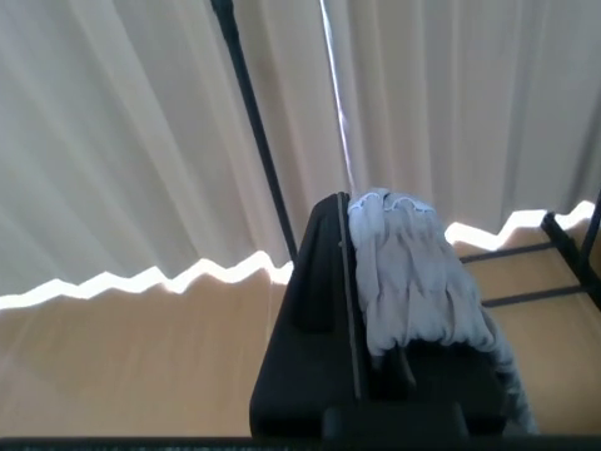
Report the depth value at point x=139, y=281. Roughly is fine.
1.39 m, roughly.

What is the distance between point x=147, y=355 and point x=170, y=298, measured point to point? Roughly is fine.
Looks like 0.19 m.

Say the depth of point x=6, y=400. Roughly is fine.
It's about 1.19 m away.

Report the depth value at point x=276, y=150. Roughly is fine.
1.06 m.

